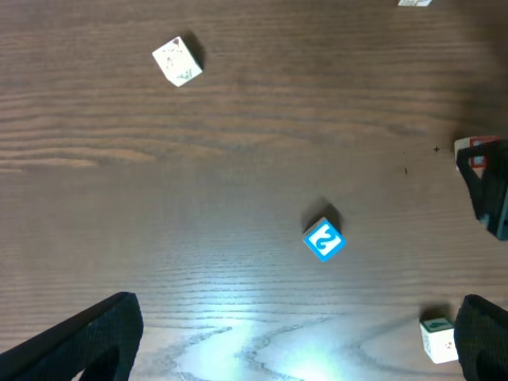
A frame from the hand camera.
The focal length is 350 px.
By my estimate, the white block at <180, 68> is 32.0 centimetres from the camera.
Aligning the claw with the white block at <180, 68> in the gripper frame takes 10.7 centimetres to the left and 3.4 centimetres up.
